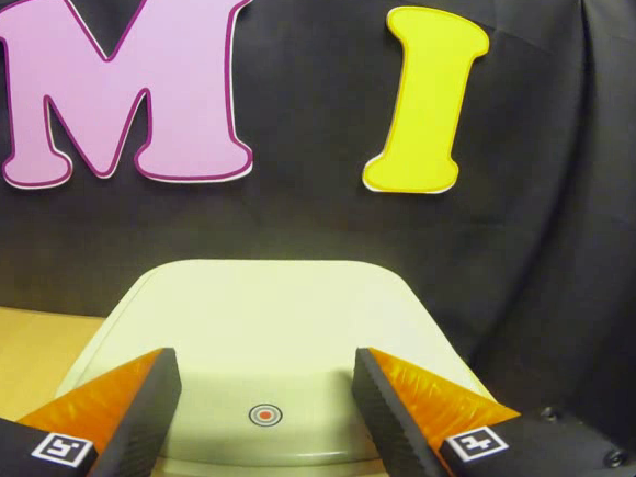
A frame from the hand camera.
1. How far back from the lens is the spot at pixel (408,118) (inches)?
The depth is 17.7 in.
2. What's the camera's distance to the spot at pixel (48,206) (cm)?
Roughly 39.5 cm.
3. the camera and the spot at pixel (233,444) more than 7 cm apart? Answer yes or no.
Yes.
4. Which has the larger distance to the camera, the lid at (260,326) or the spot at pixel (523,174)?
The spot at pixel (523,174) is deeper.
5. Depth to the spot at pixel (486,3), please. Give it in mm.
Around 372 mm.
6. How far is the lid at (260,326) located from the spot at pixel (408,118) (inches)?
I get 14.9 in.
